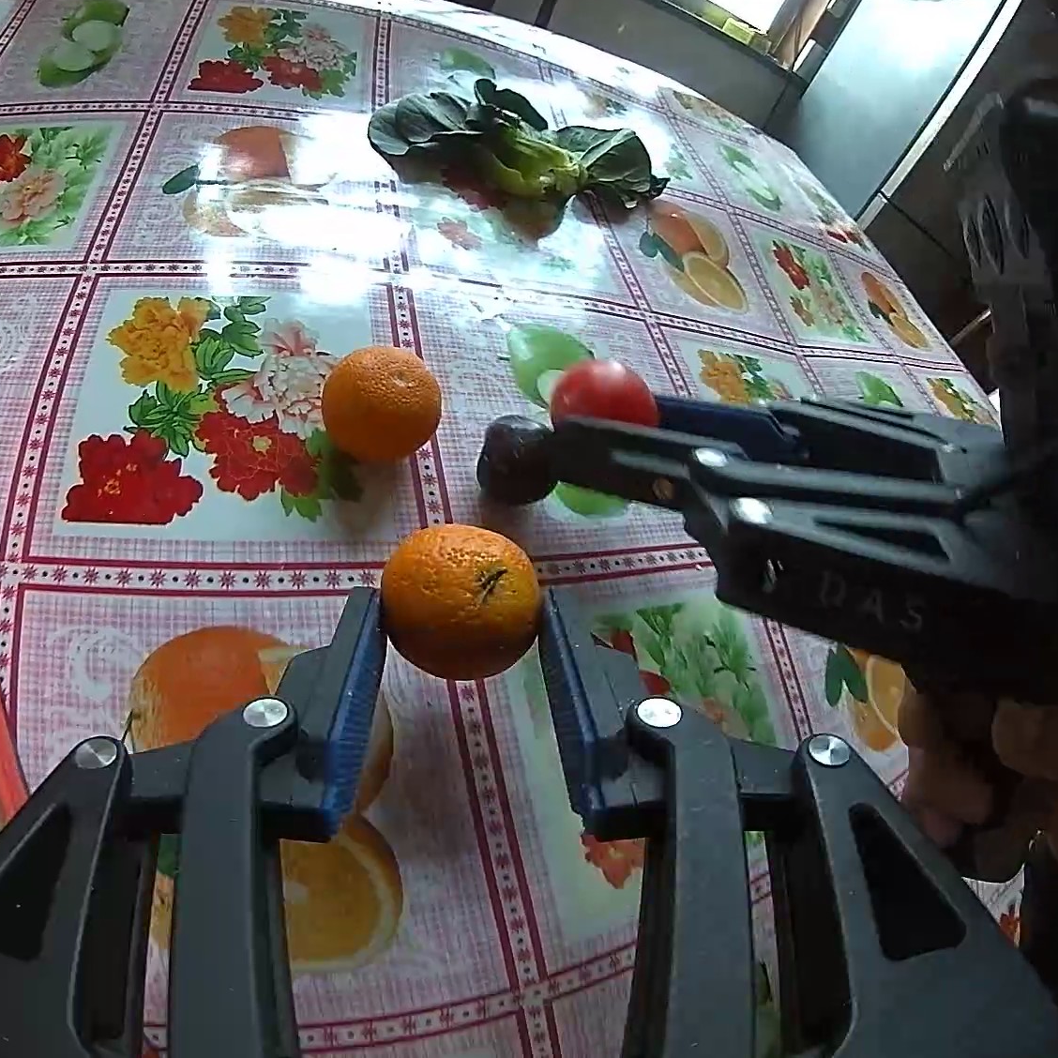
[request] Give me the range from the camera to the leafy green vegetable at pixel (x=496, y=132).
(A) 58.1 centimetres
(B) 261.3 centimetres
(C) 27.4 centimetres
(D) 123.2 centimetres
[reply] (C) 27.4 centimetres
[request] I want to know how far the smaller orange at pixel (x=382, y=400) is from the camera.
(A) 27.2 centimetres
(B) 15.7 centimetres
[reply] (B) 15.7 centimetres
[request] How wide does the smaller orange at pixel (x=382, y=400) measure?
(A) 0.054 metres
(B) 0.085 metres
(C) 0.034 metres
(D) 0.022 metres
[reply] (C) 0.034 metres
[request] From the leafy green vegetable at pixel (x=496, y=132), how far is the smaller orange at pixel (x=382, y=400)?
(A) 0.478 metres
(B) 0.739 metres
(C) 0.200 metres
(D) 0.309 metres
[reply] (C) 0.200 metres
